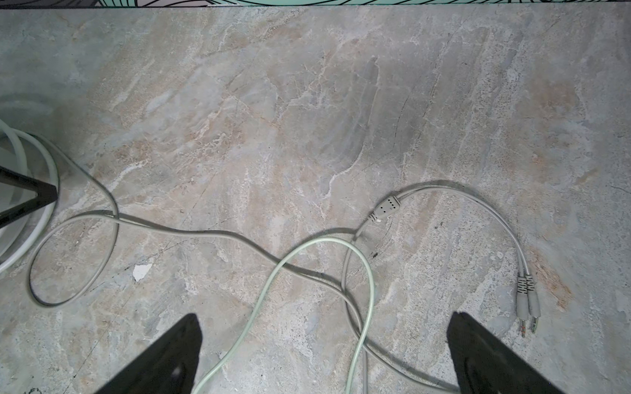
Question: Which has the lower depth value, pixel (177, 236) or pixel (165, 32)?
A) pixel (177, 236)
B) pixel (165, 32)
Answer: A)

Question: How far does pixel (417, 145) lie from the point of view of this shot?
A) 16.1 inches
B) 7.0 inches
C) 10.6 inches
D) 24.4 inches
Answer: C)

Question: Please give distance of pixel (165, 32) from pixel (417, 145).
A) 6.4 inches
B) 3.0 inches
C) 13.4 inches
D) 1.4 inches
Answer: C)

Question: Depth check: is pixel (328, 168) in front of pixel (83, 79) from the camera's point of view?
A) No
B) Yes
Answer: B)

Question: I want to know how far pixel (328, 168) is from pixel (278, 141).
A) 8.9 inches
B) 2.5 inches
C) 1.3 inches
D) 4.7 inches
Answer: B)

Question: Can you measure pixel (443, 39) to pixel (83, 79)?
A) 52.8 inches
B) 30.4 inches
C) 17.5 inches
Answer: C)

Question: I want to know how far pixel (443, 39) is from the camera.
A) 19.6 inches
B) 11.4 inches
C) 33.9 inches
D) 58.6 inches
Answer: B)

